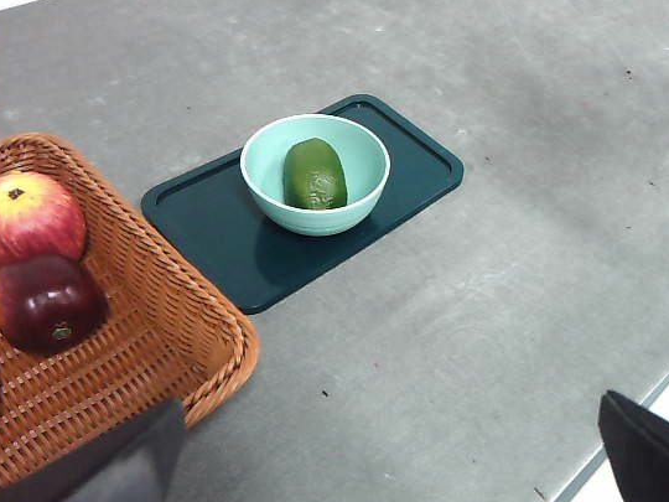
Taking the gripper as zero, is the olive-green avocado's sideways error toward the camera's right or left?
Left.
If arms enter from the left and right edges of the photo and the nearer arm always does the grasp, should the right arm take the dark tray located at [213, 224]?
No.
